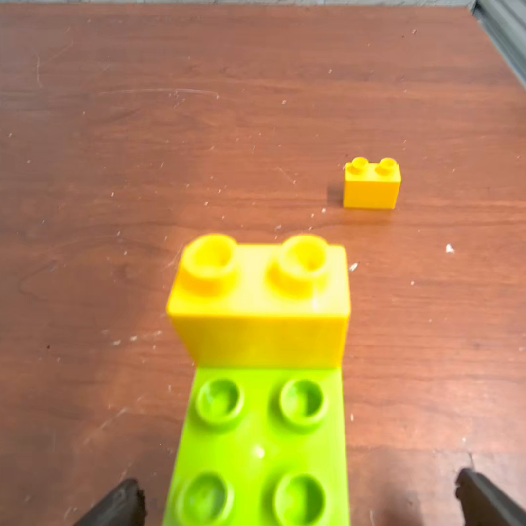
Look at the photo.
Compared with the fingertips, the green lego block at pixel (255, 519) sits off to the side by 1 cm to the left.
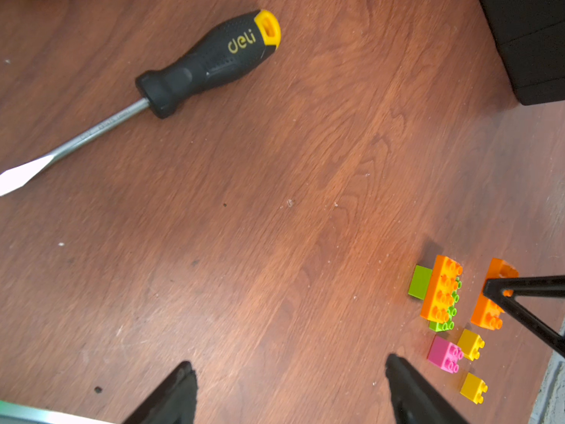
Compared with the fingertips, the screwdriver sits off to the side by 3 cm to the left.
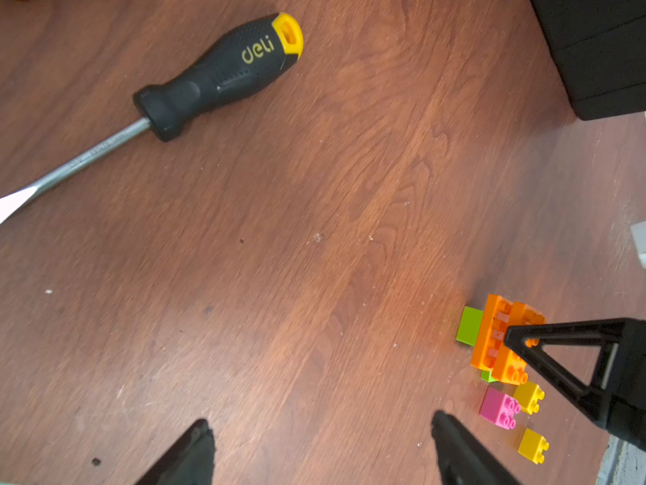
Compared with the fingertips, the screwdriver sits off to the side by 3 cm to the left.
